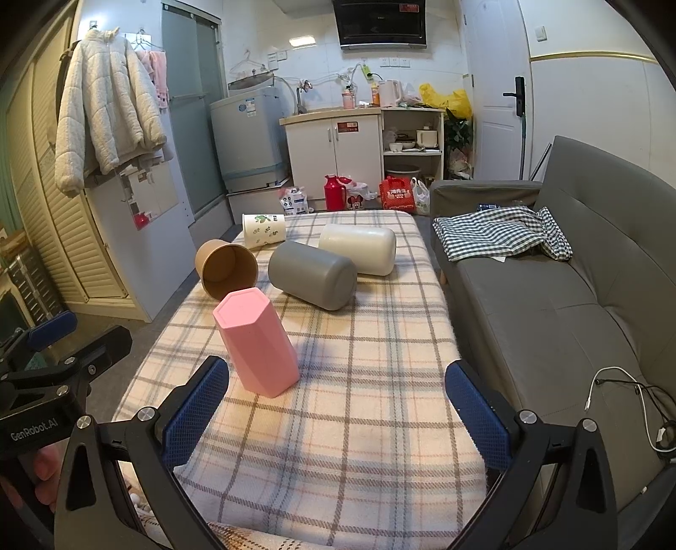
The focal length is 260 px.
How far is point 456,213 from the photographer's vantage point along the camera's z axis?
100.9 centimetres

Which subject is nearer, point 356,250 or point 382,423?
point 382,423

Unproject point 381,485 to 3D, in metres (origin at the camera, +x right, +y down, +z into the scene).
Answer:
(0.034, 0.158, 0.158)

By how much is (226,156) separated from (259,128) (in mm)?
357

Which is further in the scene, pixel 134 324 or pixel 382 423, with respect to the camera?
pixel 134 324

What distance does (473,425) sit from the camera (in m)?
0.075

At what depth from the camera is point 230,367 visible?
0.882 ft

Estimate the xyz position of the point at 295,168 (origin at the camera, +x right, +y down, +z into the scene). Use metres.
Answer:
(-0.336, -0.898, 1.859)

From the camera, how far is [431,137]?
68.03 inches

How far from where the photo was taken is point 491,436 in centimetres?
6.2

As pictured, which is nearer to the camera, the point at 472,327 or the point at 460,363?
the point at 460,363

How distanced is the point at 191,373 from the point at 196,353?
31mm

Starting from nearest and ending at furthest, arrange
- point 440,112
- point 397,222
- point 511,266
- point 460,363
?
point 460,363, point 397,222, point 511,266, point 440,112

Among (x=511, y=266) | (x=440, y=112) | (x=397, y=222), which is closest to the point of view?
(x=397, y=222)

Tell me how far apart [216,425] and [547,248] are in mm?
1018

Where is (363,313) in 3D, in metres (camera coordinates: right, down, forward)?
(0.032, 0.036, 0.322)

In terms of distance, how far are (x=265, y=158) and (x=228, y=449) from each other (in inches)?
76.58

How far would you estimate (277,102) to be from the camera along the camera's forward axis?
1702mm

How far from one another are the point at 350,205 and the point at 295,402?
5.512ft

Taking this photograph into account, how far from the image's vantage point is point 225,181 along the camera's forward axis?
1.860 m

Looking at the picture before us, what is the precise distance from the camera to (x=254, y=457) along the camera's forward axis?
183 millimetres

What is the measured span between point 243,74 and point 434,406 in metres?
2.632

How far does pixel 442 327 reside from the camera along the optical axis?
28.6cm
